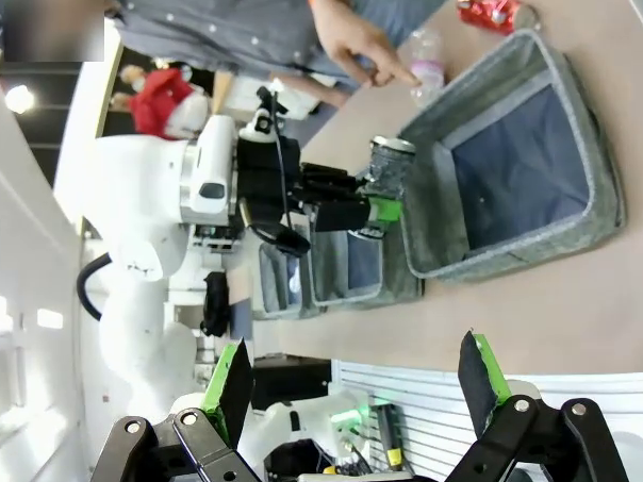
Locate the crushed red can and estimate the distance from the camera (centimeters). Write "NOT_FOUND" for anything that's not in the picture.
column 493, row 13, 41.9 centimetres

